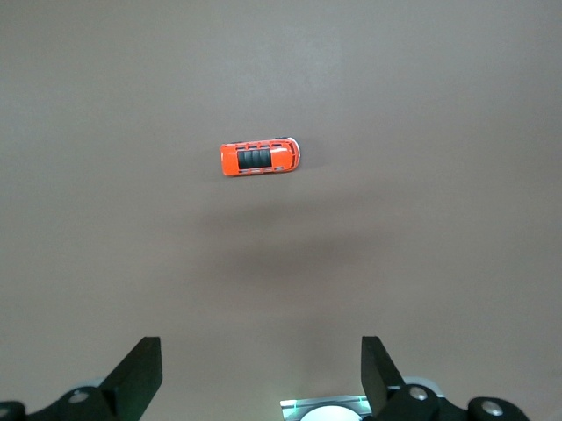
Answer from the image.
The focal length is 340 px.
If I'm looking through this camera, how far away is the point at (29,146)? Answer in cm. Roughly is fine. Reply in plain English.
Maybe 57 centimeters.
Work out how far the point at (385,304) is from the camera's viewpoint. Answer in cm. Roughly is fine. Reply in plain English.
Looks like 63 centimeters.
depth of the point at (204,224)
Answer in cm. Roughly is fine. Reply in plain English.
Somewhere near 60 centimeters.
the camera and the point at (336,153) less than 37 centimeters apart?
no
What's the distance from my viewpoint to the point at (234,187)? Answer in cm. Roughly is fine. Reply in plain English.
It's about 58 centimeters away.
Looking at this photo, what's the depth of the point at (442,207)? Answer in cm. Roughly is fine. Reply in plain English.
It's 58 centimeters away.
